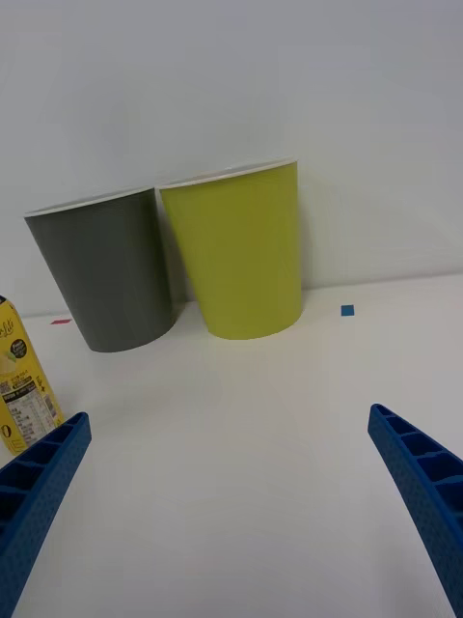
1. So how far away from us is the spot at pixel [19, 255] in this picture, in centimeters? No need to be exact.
78 cm.
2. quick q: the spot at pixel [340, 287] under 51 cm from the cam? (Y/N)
N.
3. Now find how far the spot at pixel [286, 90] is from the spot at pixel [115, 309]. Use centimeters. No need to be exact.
42 cm.
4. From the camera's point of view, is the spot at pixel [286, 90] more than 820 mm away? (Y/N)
N.
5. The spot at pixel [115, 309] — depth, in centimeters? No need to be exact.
57 cm.
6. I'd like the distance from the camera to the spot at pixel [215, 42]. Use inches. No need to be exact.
22 in.
